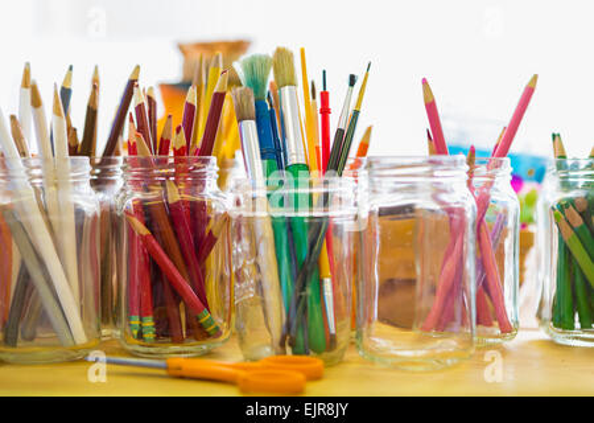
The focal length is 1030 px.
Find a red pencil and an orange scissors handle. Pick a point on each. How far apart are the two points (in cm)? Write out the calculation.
Red pencil: pixel (144, 261), depth ≈ 68.8 cm
Orange scissors handle: pixel (239, 376), depth ≈ 61.2 cm
Offset across the image ≈ 9.4 cm
Depth offset = 68.8 - 61.2 = 7.6 cm
Distance = sqrt(offset across the image^2 + depth offset^2) = sqrt(9.4^2 + 7.6^2) = 12.1 cm
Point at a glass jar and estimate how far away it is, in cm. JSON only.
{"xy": [417, 265], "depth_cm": 67.4}
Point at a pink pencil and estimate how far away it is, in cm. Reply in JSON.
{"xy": [516, 119], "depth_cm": 72.6}
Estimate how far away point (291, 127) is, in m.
0.679
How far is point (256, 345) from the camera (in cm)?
66.4
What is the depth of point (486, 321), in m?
0.722
